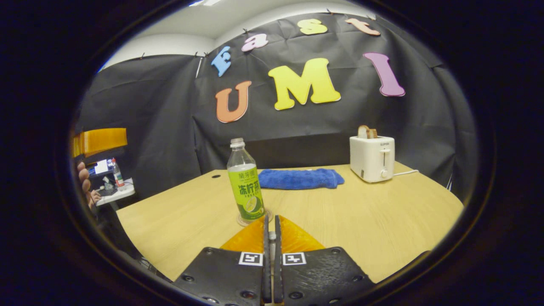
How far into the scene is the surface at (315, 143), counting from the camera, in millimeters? 702 mm
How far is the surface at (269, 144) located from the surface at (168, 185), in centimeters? 88.9 cm
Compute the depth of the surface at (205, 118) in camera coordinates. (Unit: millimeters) 970 mm
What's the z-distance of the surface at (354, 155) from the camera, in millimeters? 518 mm
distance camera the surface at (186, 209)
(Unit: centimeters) 41.4 cm
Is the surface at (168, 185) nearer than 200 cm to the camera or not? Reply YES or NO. YES
